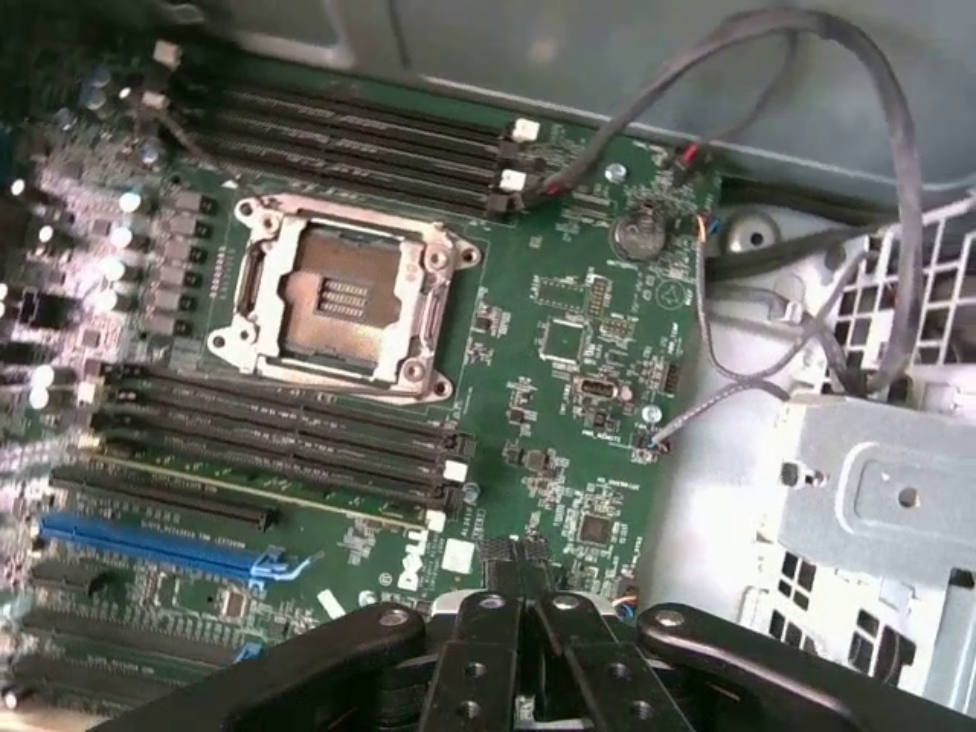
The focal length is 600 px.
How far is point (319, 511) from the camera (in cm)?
25.3
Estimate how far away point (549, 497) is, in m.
0.253
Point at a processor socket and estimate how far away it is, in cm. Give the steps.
Position in the image: (343, 285)
Endpoints: (238, 276), (441, 319)
Apparent size = √((441 - 238)² + (319 - 276)²) = 208 px
True size ≈ 8.6 cm
Depth = focal length · true size / apparent size = 600 · 8.6 / 208 = 24.8 cm
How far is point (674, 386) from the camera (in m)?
0.248
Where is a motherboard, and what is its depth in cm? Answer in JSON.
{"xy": [310, 366], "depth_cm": 24.7}
